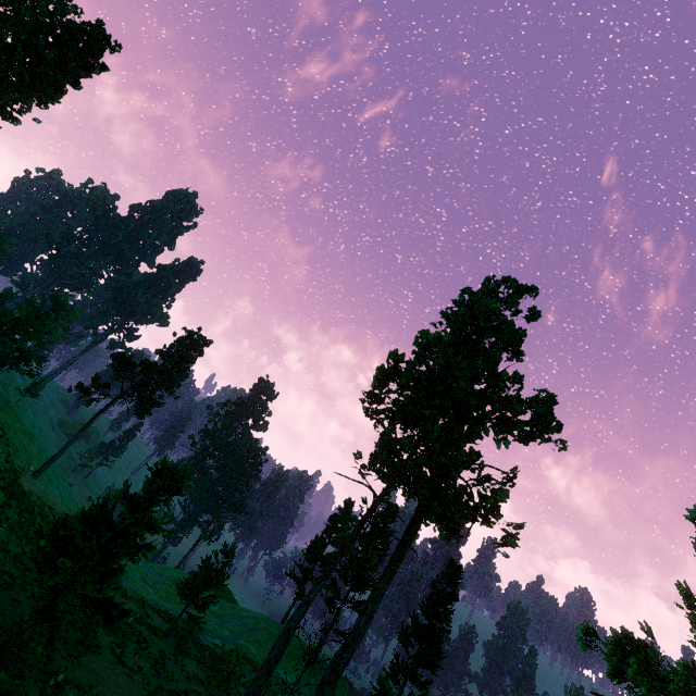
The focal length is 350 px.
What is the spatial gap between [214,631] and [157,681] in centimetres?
1608

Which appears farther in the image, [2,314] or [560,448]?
[2,314]

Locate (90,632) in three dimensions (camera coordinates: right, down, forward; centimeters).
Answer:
(-1267, 1401, 1714)

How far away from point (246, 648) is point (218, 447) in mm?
48178

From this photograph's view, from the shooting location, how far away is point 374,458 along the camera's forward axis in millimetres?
30312

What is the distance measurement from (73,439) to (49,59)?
3659 centimetres

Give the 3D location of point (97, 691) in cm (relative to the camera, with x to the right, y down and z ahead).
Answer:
(-1051, 1438, 1459)

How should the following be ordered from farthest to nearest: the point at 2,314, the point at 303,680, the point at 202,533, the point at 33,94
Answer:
the point at 202,533
the point at 2,314
the point at 33,94
the point at 303,680

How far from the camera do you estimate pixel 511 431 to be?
85.6ft

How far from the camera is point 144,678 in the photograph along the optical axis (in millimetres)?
16766

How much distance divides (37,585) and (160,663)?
7.48m

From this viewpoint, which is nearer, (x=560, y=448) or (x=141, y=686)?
(x=141, y=686)

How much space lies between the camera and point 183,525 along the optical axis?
7688 centimetres

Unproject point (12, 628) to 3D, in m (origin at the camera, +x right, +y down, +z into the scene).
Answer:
(-13.73, 11.46, 14.24)

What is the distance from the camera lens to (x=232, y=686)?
22969mm

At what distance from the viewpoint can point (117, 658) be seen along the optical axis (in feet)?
55.4

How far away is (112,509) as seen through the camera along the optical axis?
47.5 ft

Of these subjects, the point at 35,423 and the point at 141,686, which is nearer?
the point at 141,686

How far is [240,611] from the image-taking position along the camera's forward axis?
41.4 m

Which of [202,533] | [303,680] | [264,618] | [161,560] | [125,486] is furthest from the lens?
[161,560]

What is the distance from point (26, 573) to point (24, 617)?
6.96 ft

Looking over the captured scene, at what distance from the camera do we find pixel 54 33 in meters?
30.0

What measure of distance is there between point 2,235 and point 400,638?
97.2 m
